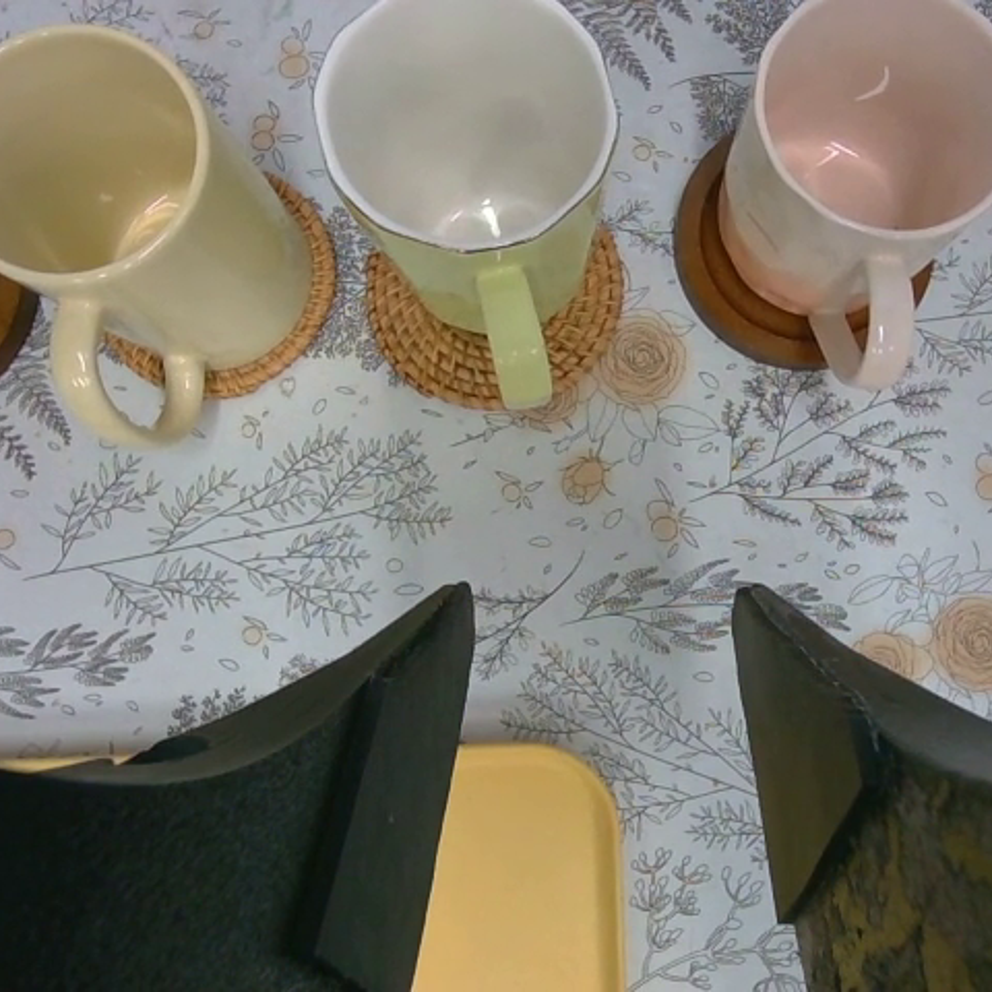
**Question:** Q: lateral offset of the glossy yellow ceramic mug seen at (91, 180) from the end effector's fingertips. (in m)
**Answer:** 0.19 m to the left

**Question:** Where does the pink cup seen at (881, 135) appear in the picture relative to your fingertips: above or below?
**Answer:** Above

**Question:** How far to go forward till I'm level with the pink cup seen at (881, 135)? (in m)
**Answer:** 0.23 m

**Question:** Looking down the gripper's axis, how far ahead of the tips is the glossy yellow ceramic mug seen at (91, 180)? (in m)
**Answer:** 0.19 m

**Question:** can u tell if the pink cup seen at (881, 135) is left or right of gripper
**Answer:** Right

